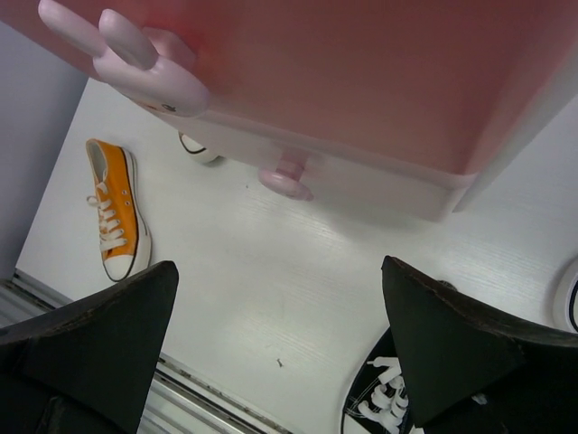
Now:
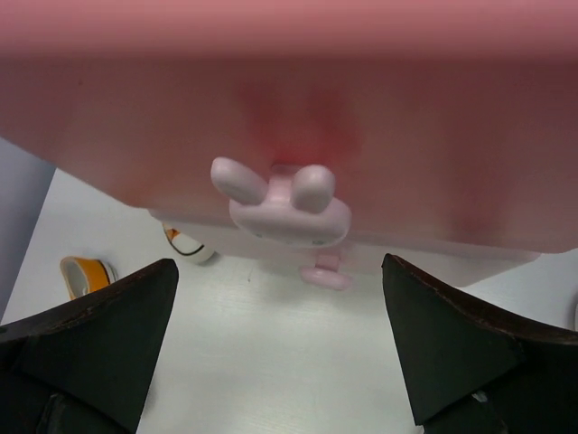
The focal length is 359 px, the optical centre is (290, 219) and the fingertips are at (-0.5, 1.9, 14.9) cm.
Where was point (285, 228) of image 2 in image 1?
[128, 84]
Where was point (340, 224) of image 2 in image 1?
[186, 95]
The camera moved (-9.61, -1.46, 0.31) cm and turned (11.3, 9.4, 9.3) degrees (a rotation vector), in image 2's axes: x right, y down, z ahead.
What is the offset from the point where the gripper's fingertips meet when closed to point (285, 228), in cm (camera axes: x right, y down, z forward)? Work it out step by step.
Match in image 1: (128, 84)
Lens distortion: small
Without the rotation = (128, 84) rotated by (-11.3, -9.4, -9.3) degrees = (45, 185)
Parallax in x = 45 - 285 = -240 px
Pixels from centre = 45 - 290 = -245 px
Depth = (focal length * move right - pixels from centre * move ahead) / parallax = (359 * (-9.61) - (-245) * 0.31) / (-240) = (-3449.99 - (-75.95)) / (-240) = -3374.04 / (-240) = 14.1 cm
Right of the camera = (x - centre x) * depth / focal length = (285 - 290) * 14.1 / 359 = -0.2 cm
Down from the camera = (y - centre y) * depth / focal length = (228 - 219) * 14.1 / 359 = 0.4 cm
Offset = (right, down, depth) - fingertips = (-0.2, 0.4, 14.1) - (-0.5, 1.9, 14.9) = (0.3, -1.5, -0.8) cm
Between the fingers? maybe
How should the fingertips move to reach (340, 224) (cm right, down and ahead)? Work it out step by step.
Match in image 1: (186, 95)
Lens distortion: small
Without the rotation = (186, 95) rotated by (-11.3, -9.4, -9.3) degrees = (111, 188)
Parallax in x = 111 - 340 = -229 px
Pixels from centre = 111 - 290 = -179 px
Depth = (focal length * move right - pixels from centre * move ahead) / parallax = (359 * (-9.61) - (-179) * 0.31) / (-229) = (-3449.99 - (-55.49)) / (-229) = -3394.5 / (-229) = 14.8 cm
Right of the camera = (x - centre x) * depth / focal length = (340 - 290) * 14.8 / 359 = 2.1 cm
Down from the camera = (y - centre y) * depth / focal length = (224 - 219) * 14.8 / 359 = 0.2 cm
Offset = (right, down, depth) - fingertips = (2.1, 0.2, 14.8) - (-0.5, 1.9, 14.9) = (2.6, -1.7, -0.1) cm
Between the fingers? maybe
